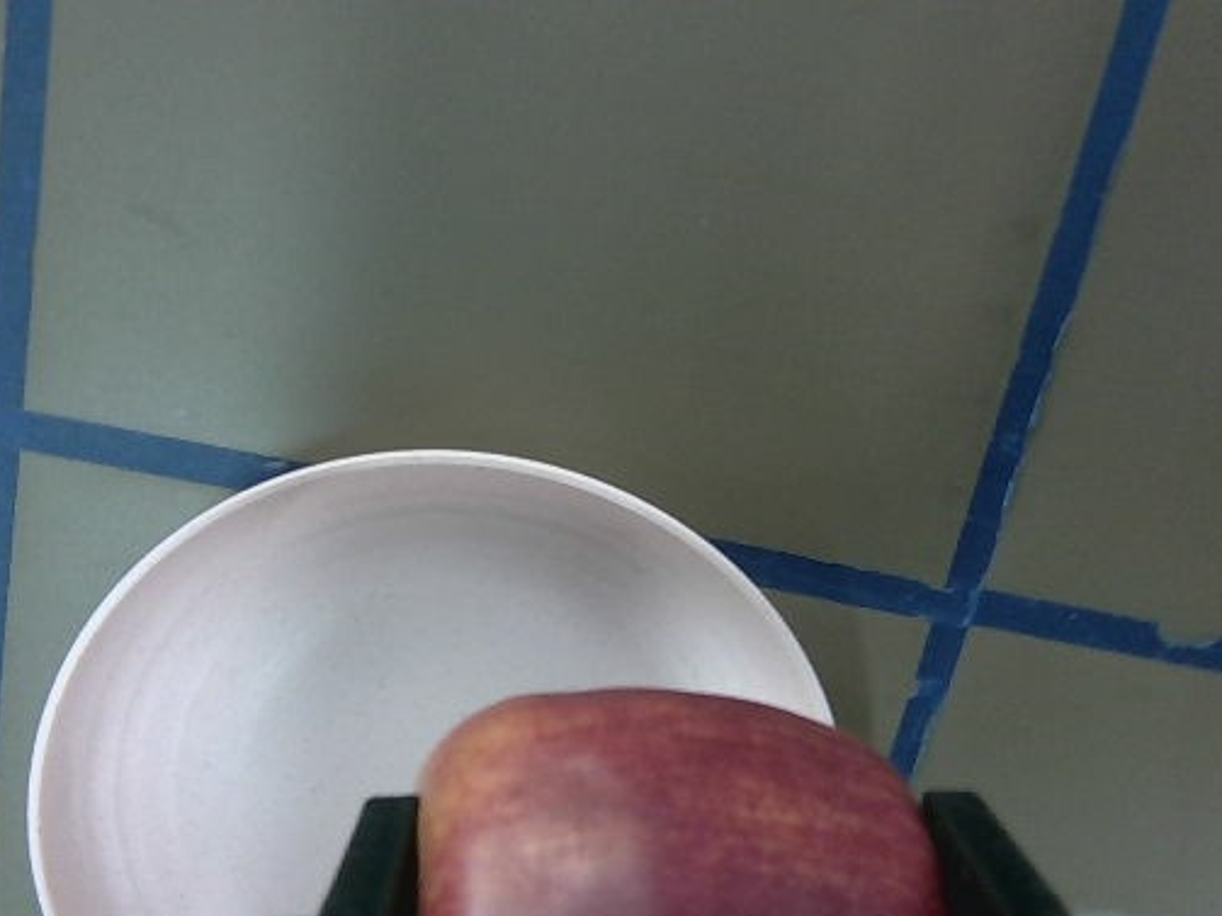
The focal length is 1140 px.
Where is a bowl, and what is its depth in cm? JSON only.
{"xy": [268, 679], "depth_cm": 28.3}
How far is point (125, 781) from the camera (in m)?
0.28
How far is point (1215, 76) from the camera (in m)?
0.26
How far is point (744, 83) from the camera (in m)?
0.25
